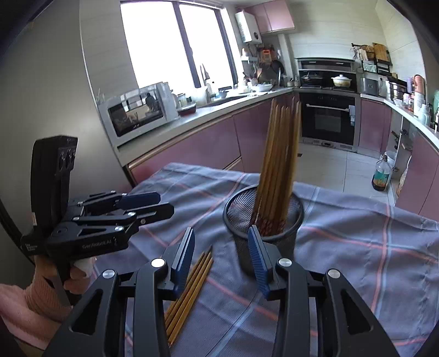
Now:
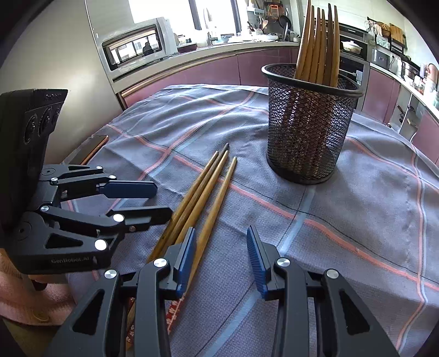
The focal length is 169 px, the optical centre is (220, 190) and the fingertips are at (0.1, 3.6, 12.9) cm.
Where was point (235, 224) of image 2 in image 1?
[211, 307]
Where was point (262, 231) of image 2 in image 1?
[227, 312]
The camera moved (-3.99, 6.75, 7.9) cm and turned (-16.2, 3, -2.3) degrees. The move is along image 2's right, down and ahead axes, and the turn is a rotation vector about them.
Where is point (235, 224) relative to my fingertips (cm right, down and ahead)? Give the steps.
Match in image 1: (211, 307)
Lens distortion: too large to triangulate
Estimated depth ≈ 13.6 cm
Right of the camera = (x - centre x) × depth / focal length = (235 - 220) × 13.6 / 169 = 1.2 cm
Down from the camera = (y - centre y) × depth / focal length = (224 - 190) × 13.6 / 169 = 2.7 cm
Offset = (right, down, depth) - fingertips = (1.2, 2.7, 13.6) - (0.1, 3.6, 12.9) = (1.1, -0.9, 0.7) cm
Would closing now pinch that exact spot? maybe
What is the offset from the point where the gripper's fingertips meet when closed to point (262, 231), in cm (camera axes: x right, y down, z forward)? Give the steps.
Match in image 1: (227, 312)
Lens distortion: significant, but it mostly cancels in the depth
Without the rotation = (227, 312) rotated by (16.2, -3, 2.3) degrees = (214, 250)
Parallax in x = 214 - 262 = -48 px
Pixels from centre = 214 - 220 = -6 px
Depth = (focal length × move right - pixels from centre × move ahead) / parallax = (169 × (-3.99) - (-6) × 7.9) / (-48) = (-674.31 - (-47.4)) / (-48) = -626.91 / (-48) = 13.1 cm
Right of the camera ≈ 3.4 cm
Down from the camera ≈ 3.4 cm
Offset = (right, down, depth) - fingertips = (3.4, 3.4, 13.1) - (0.1, 3.6, 12.9) = (3.3, -0.2, 0.2) cm
Would closing now pinch that exact spot? maybe
